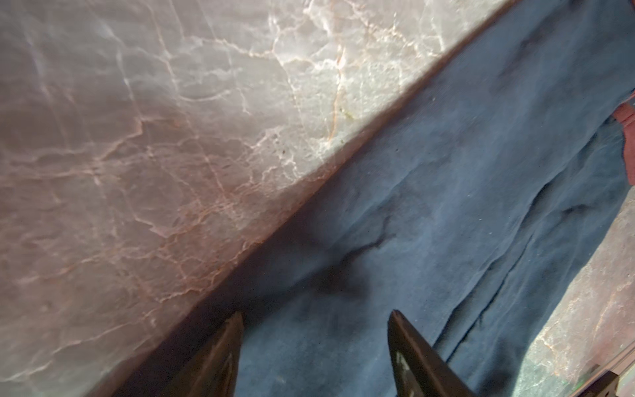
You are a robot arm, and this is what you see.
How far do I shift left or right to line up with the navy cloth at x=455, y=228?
In the left-right direction, the navy cloth is displaced from the claw by 8.4 cm to the right.

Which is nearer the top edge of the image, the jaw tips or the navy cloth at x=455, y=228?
The navy cloth at x=455, y=228 is closer to the top edge than the jaw tips.

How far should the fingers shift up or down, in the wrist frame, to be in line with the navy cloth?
In the wrist view, the vertical jog that puts the tool tip in line with the navy cloth is 1.3 cm up.

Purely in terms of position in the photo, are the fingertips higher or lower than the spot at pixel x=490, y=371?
In the photo, the fingertips appear higher than the spot at pixel x=490, y=371.

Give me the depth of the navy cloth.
The range from the camera to the navy cloth is 13.1 cm.

